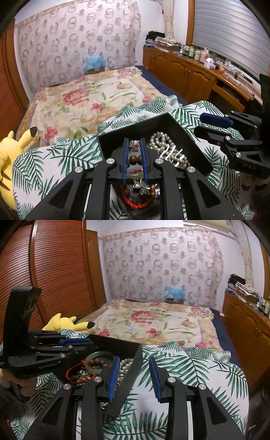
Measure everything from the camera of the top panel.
Q: Does pixel (92, 115) appear closer to the camera than pixel (223, 121) in this picture? Return a boolean.
A: False
Q: Nearer to camera: pixel (132, 92), or the floral spread near (84, 105)?
A: The floral spread near (84, 105).
Q: Order pixel (98, 64) and pixel (142, 76) by distance to the camera: which is closest?
A: Pixel (142, 76).
Q: Is pixel (204, 162) located more distant from the camera compared to pixel (90, 67)? Return a boolean.
A: False
Q: how far is the floral spread near (84, 105) from pixel (98, 64) in real life
In cm, please. Round it. Don't use digits.
A: One hundred eighteen centimetres.
